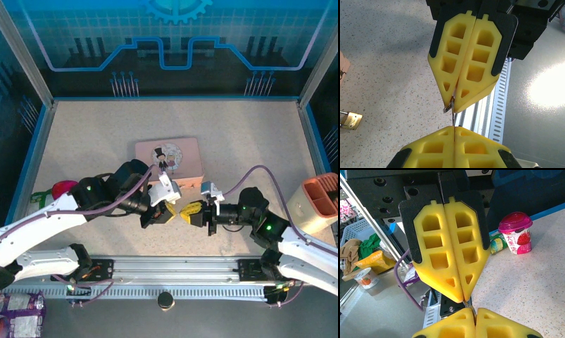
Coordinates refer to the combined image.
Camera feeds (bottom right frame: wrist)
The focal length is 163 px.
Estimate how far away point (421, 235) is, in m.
0.096
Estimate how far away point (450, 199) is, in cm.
10.2
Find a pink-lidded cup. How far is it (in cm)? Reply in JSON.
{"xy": [517, 233], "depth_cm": 45.6}
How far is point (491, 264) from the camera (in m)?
0.522
